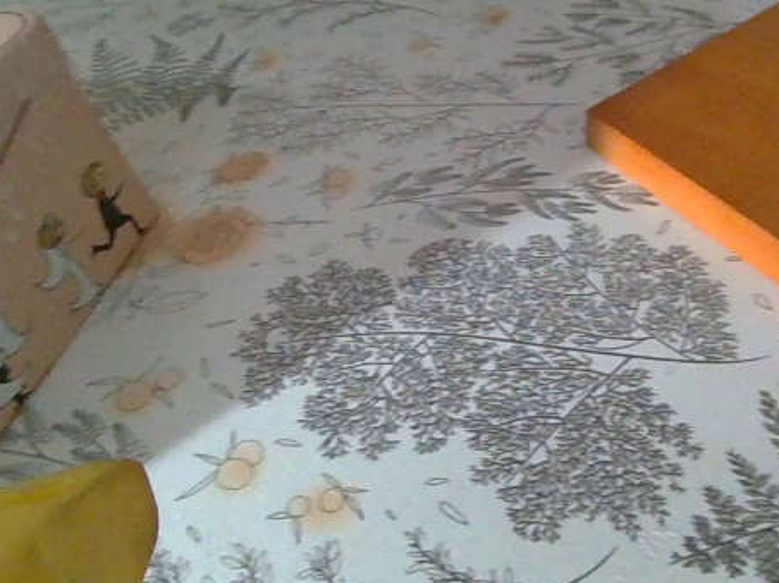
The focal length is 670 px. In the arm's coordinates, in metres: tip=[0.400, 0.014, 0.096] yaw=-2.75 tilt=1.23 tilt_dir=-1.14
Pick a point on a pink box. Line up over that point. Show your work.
Pink box: at (36, 207)
Where the gripper would land: below the image
Error right in the image ≈ -0.145 m
Error up in the image ≈ 0.114 m
Image right, in the arm's axes = (cos(yaw), sin(yaw)) = (cos(-2.75), sin(-2.75)) = (-0.924, -0.382)
Image up, in the arm's axes = (-sin(yaw), cos(yaw)) = (0.382, -0.924)
Move = error right × image right + error up × image up = -0.145 × (-0.924, -0.382) + 0.114 × (0.382, -0.924) = (0.178, -0.050) m
Target = tip + move = (0.400, 0.014) + (0.178, -0.050) = (0.578, -0.036) m
Distance to move = √(0.178² + (-0.050)²) = 0.185 m
Lined up already (within 0.02 m)? 0.185 ≥ 0.02, so no
